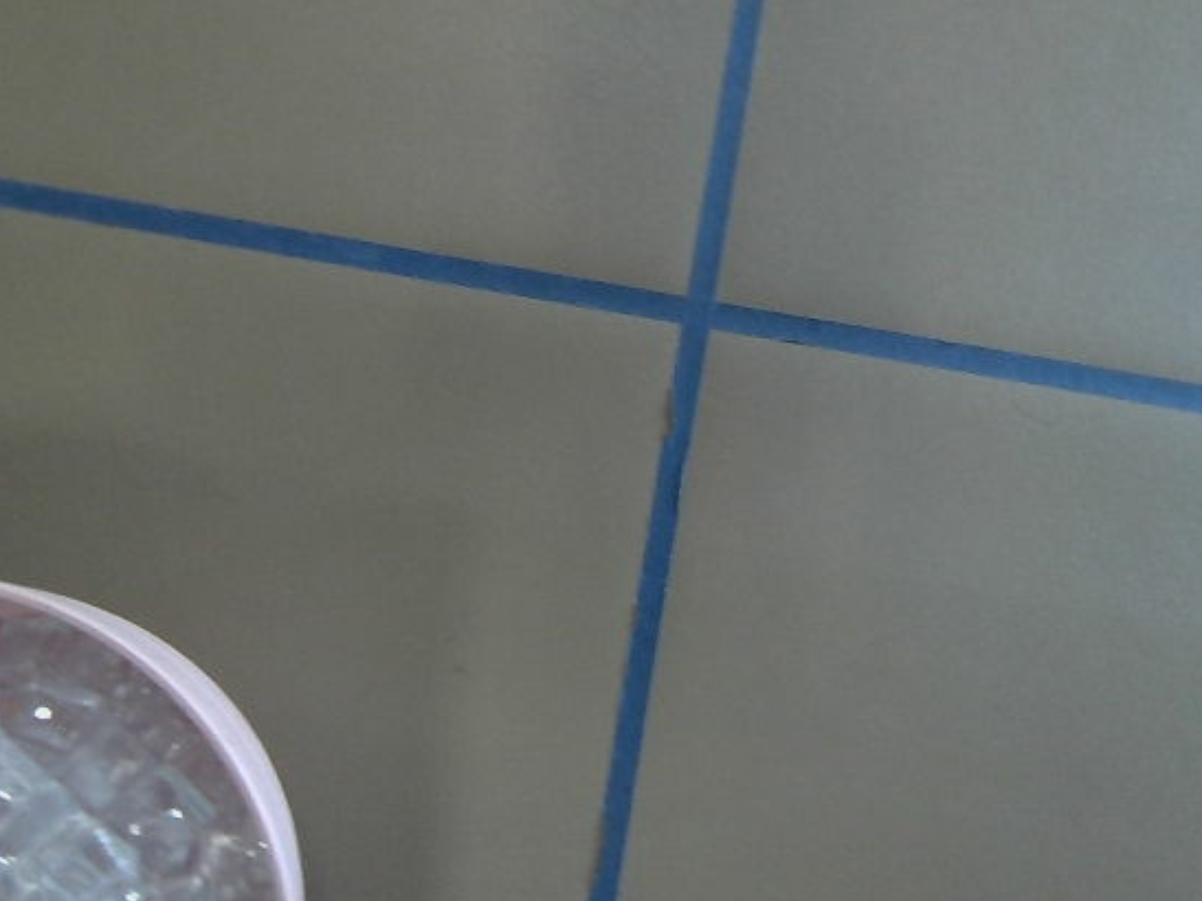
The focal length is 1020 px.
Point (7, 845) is 6.1 cm above the work surface.
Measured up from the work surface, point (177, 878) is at 5.6 cm.
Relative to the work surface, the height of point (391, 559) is 0.0 cm.
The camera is 36.2 cm above the work surface.
